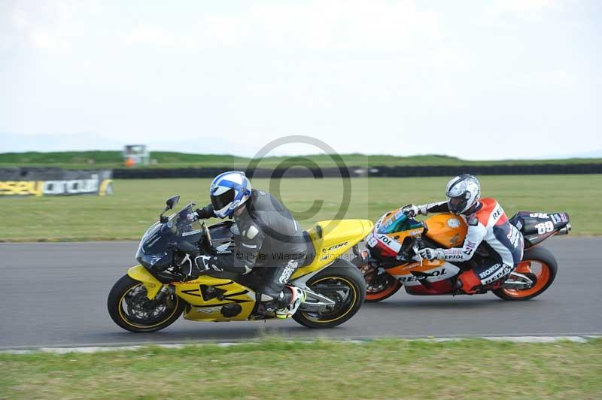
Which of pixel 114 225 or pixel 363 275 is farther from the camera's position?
pixel 114 225

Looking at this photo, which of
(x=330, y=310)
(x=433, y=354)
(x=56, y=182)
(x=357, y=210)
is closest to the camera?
(x=433, y=354)

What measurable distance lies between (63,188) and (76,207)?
8.32m

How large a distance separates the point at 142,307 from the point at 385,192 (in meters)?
38.9

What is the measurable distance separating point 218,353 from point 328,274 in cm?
270

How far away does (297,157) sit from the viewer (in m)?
75.6

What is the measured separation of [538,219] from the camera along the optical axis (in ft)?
53.8

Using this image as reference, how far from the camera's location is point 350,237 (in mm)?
13875

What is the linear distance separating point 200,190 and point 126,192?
364cm

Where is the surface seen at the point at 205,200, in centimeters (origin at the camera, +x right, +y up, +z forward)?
(-321, -1, 4462)

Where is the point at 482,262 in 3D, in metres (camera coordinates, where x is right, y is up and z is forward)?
(2.17, -0.75, 15.93)

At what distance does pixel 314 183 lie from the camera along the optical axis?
202ft

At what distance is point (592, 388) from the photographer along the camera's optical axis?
9.52 m

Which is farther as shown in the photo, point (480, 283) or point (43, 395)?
point (480, 283)

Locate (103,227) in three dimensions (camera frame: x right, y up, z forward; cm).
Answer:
(-443, -62, 2997)

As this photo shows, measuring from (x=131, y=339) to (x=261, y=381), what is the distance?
343 cm

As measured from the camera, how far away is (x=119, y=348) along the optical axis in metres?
11.8

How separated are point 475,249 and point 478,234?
23 centimetres

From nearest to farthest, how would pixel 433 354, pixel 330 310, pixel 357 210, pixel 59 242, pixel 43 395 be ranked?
pixel 43 395 → pixel 433 354 → pixel 330 310 → pixel 59 242 → pixel 357 210

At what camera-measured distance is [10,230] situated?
95.5 ft

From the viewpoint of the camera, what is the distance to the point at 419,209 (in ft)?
53.4

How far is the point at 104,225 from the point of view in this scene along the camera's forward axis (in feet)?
101
